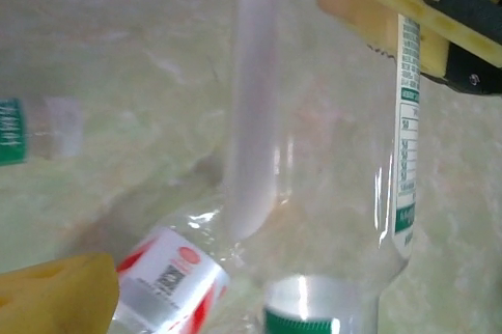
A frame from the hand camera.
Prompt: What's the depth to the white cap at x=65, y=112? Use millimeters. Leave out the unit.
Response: 254

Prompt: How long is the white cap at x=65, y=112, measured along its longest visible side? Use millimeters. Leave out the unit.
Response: 38

